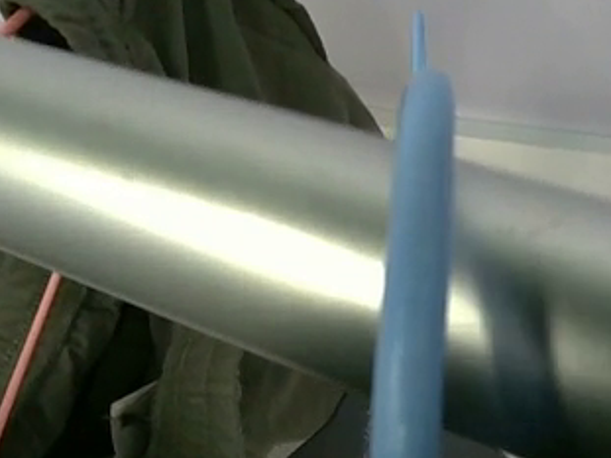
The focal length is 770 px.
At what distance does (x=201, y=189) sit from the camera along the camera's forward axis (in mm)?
102

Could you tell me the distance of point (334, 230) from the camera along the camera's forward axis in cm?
9.4

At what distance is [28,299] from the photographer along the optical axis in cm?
33.8

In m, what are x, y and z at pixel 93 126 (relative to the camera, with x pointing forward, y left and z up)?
(0.110, 0.028, 0.014)

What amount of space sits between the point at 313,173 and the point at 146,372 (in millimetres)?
294

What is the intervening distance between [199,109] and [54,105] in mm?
21

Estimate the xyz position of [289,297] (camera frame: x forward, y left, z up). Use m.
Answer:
(0.096, 0.002, -0.009)

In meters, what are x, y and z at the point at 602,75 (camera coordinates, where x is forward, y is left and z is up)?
(0.563, -0.224, 0.116)

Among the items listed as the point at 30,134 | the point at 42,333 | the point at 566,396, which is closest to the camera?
the point at 566,396

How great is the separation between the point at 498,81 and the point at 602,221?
556 millimetres

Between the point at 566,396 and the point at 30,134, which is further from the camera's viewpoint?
the point at 30,134

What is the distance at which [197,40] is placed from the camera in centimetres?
37.4

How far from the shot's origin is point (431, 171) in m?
0.082

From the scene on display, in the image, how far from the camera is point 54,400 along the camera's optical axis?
0.333m

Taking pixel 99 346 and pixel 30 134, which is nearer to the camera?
pixel 30 134

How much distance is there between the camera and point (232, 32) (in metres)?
0.392

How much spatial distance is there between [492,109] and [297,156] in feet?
1.925

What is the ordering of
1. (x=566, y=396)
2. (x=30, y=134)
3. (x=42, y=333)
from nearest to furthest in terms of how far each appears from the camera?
(x=566, y=396)
(x=30, y=134)
(x=42, y=333)

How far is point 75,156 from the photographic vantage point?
11.0 centimetres

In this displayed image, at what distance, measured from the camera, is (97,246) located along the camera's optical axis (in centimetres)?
11.0

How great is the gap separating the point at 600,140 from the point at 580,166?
0.029 metres

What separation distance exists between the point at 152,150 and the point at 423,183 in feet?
0.136
